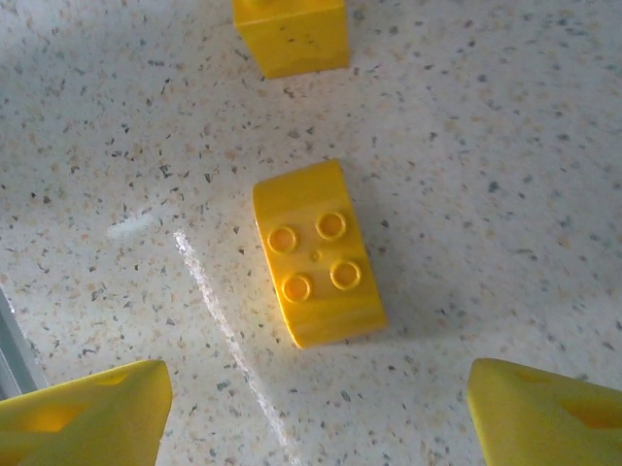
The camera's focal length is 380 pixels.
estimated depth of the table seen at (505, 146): 13 cm.
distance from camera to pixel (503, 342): 13 cm.
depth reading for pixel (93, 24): 15 cm.
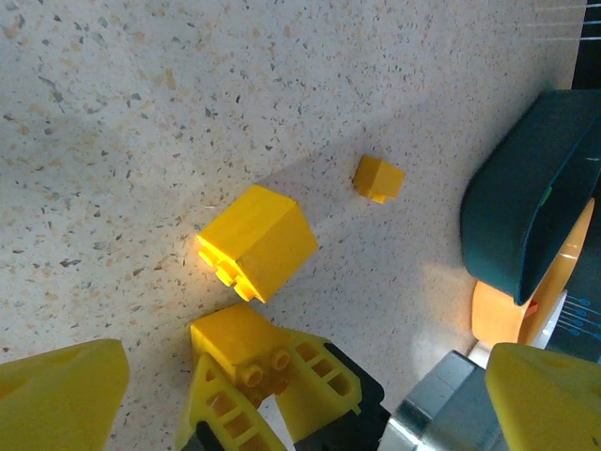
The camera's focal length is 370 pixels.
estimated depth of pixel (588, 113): 35 cm.
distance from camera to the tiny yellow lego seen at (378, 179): 22 cm.
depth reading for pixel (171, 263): 16 cm.
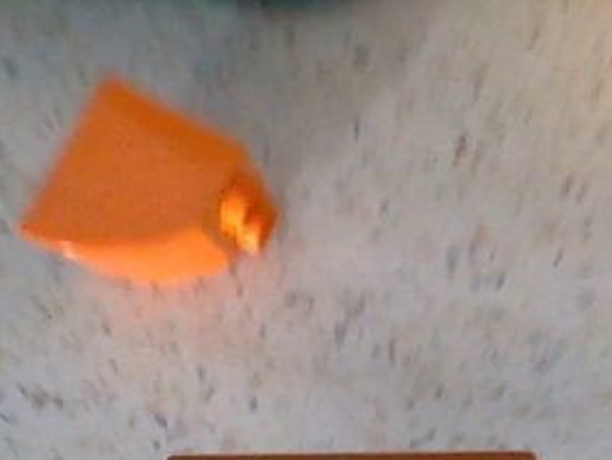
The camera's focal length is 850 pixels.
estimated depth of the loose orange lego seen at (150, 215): 15 cm.
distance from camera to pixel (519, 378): 16 cm.
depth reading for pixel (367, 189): 18 cm.
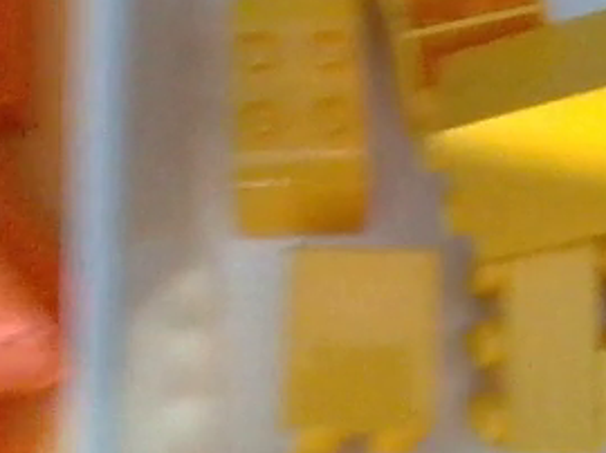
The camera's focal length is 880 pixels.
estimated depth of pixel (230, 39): 21 cm.
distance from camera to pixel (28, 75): 22 cm.
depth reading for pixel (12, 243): 19 cm.
